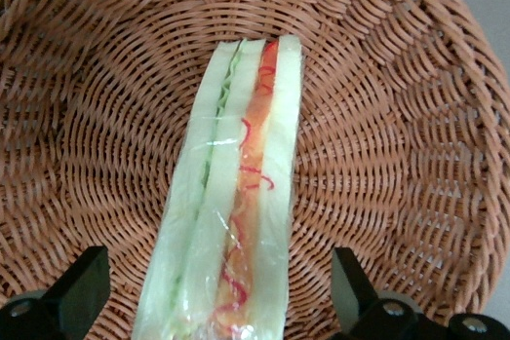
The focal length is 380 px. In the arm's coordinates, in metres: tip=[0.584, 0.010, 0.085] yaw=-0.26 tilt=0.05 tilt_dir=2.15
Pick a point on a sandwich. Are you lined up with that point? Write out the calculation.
Sandwich: at (234, 205)
Where the gripper would land: (223, 252)
Error right in the image: about 0.006 m
Error up in the image: about 0.027 m
Image right, in the arm's axes = (cos(yaw), sin(yaw)) = (cos(-0.26), sin(-0.26)) = (0.966, -0.257)
Image up, in the arm's axes = (-sin(yaw), cos(yaw)) = (0.257, 0.966)
Move = error right * image right + error up * image up = 0.006 * (0.966, -0.257) + 0.027 * (0.257, 0.966) = (0.013, 0.025) m
Goal = tip + move = (0.584, 0.010) + (0.013, 0.025) = (0.597, 0.035) m
Distance to move = sqrt(0.013^2 + 0.025^2) = 0.028 m
Lined up (within 0.02 m)? 0.028 >= 0.02, so no
